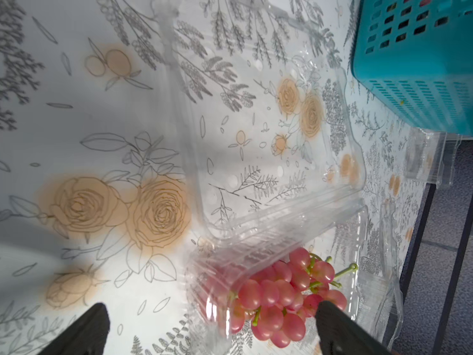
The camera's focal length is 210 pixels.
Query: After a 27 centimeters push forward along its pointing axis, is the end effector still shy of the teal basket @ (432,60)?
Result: no
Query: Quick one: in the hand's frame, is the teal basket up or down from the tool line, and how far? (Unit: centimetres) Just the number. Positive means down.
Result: -9.8
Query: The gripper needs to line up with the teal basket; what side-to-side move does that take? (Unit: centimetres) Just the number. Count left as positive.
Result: -18.9
